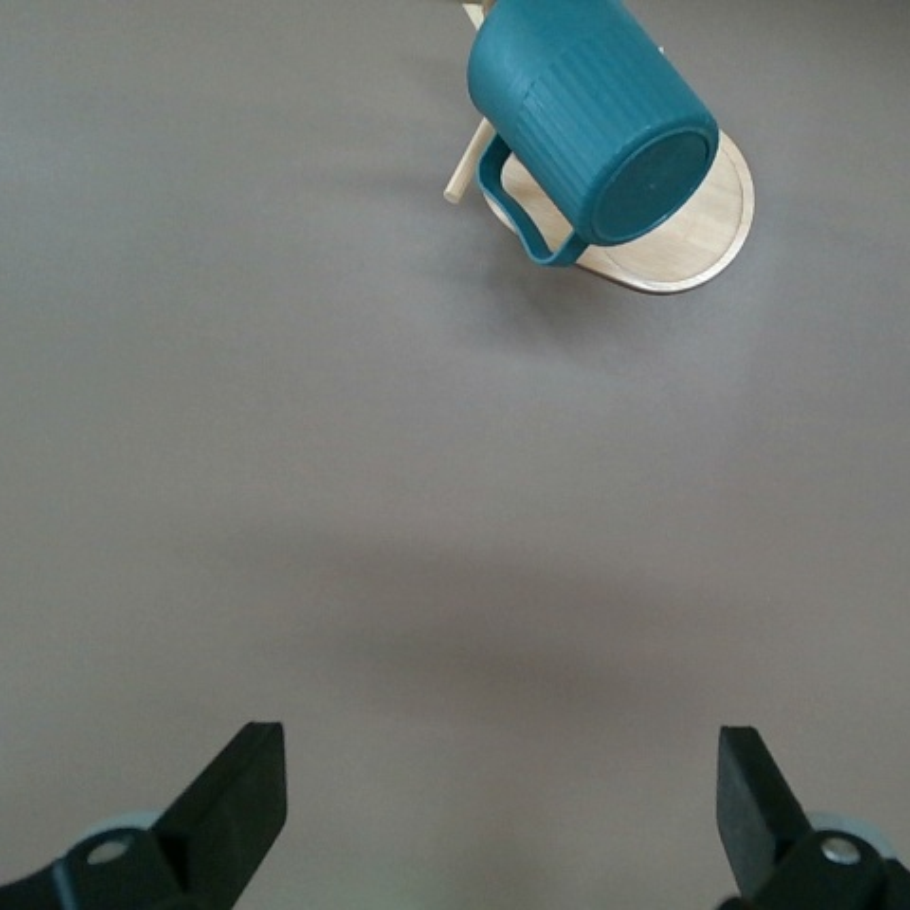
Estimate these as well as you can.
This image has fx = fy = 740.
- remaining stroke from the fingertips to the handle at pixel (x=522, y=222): 232 millimetres
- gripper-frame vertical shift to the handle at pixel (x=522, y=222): 167 millimetres up
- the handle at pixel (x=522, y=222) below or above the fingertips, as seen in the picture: above
